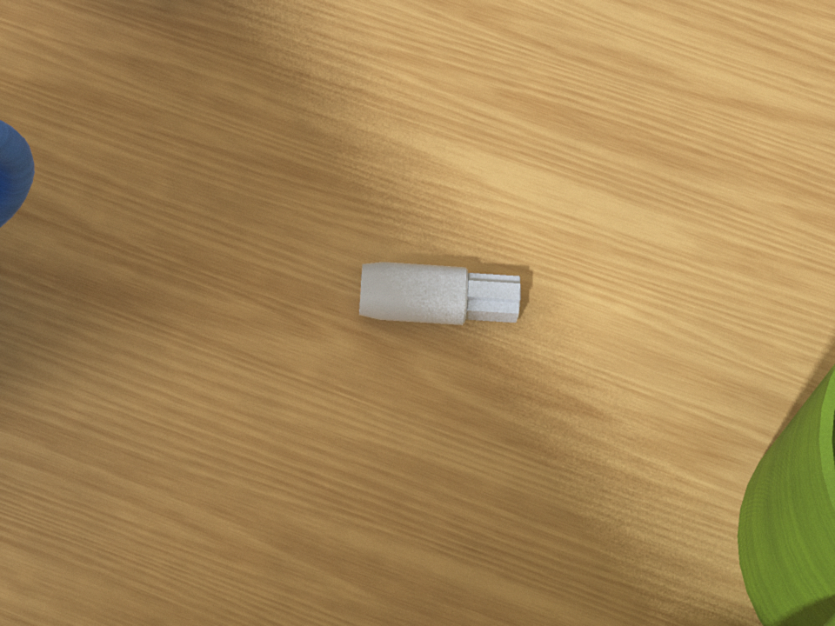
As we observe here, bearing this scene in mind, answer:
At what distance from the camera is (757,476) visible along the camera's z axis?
468 millimetres

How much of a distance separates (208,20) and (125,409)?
0.420 feet

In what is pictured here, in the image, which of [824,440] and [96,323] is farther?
[96,323]

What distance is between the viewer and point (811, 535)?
1.353 ft

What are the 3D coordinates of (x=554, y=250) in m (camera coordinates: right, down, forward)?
(0.040, -0.018, 0.507)

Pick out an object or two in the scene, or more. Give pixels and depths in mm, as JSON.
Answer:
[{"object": "plug", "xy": [437, 294], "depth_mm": 486}]

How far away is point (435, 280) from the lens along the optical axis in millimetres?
487

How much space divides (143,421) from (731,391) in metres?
0.166

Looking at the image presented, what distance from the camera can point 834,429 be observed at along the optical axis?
486mm

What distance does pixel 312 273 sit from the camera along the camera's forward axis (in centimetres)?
49.9

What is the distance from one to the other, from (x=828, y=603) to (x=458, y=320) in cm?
13.1

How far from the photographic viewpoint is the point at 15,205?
0.466 m

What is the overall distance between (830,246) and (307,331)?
0.157 m

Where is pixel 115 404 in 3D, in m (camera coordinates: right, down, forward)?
(-0.084, 0.025, 0.479)

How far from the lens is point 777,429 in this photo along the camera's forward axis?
1.604 ft

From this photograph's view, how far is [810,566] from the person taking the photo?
16.49 inches

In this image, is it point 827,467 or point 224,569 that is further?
point 224,569

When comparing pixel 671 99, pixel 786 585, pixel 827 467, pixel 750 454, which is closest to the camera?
pixel 827 467
